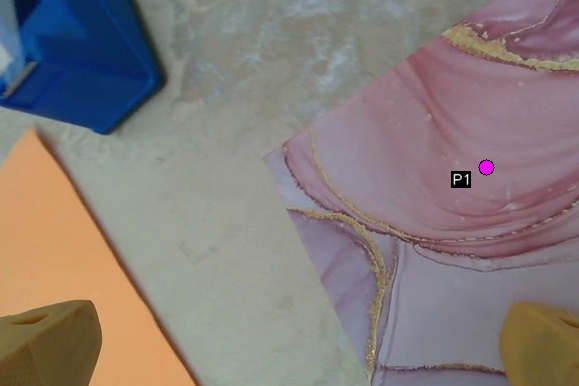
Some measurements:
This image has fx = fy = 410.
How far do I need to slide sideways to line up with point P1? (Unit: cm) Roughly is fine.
Should be 5 cm right.

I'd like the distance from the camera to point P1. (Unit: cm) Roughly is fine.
Approximately 10 cm.

